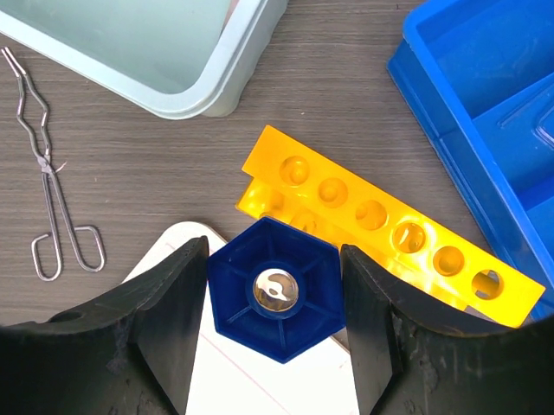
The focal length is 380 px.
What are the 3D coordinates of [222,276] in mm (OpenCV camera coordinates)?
(-21, 26, 144)

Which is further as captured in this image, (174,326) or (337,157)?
(337,157)

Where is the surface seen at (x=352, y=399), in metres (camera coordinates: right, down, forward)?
(0.074, 0.188, 0.361)

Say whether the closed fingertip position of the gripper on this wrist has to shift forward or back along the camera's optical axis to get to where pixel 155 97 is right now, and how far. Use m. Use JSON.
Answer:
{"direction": "forward", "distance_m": 0.074}

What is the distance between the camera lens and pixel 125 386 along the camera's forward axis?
0.07 meters

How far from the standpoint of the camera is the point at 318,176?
0.889ft

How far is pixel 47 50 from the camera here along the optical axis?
22.9 centimetres

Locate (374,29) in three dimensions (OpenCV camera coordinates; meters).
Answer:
(0.092, -0.169, 0.353)

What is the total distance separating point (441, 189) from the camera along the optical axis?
0.35 metres

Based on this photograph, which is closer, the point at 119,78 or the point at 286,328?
the point at 286,328

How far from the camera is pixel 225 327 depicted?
144 millimetres

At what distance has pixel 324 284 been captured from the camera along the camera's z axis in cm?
14.2

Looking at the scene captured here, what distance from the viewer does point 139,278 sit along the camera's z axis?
0.338 ft

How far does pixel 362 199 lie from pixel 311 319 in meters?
0.14

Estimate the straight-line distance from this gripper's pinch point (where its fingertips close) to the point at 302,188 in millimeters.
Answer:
128

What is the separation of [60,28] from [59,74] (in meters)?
0.04

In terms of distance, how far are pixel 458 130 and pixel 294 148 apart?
12.3cm

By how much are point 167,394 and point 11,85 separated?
0.42 meters

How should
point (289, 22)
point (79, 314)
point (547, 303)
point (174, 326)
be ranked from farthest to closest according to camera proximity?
point (289, 22), point (547, 303), point (174, 326), point (79, 314)

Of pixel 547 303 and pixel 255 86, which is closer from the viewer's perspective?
pixel 547 303

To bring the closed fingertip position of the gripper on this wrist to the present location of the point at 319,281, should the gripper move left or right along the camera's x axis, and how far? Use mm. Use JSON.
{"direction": "right", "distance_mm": 18}

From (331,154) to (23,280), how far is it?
345 millimetres

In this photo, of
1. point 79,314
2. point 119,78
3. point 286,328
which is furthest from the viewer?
point 119,78

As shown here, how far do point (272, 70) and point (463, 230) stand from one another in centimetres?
23.9

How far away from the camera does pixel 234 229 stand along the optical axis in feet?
1.22

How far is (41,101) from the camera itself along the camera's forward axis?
38.1 centimetres

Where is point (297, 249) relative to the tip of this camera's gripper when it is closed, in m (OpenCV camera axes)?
(0.009, -0.001, -0.005)
